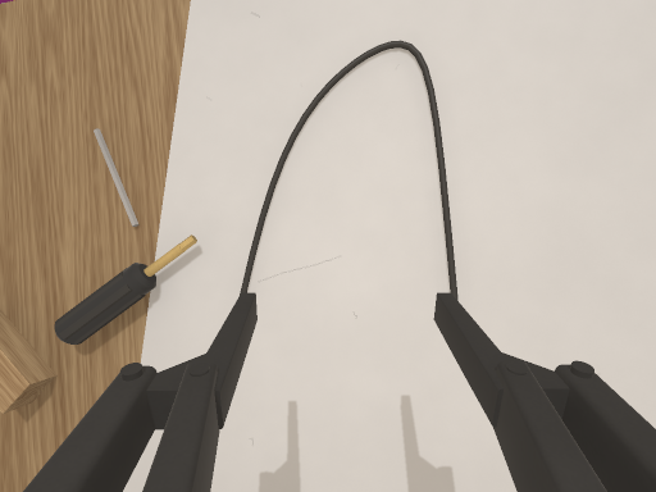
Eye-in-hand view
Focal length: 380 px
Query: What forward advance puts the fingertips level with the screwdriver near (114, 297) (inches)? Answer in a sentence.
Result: In the gripper's forward direction, the gap from the tips to the screwdriver near (114, 297) measures 3.9 in.
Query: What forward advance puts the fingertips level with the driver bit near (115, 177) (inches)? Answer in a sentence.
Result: In the gripper's forward direction, the gap from the tips to the driver bit near (115, 177) measures 5.9 in.
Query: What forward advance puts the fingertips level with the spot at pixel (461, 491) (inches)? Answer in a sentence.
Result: In the gripper's forward direction, the gap from the tips to the spot at pixel (461, 491) measures 1.9 in.
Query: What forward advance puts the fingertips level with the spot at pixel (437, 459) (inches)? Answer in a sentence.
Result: In the gripper's forward direction, the gap from the tips to the spot at pixel (437, 459) measures 2.2 in.
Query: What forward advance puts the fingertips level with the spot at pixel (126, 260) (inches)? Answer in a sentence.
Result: In the gripper's forward direction, the gap from the tips to the spot at pixel (126, 260) measures 5.2 in.
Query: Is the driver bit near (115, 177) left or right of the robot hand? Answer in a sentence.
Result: In this image, the driver bit near (115, 177) sits on the gripper's left.
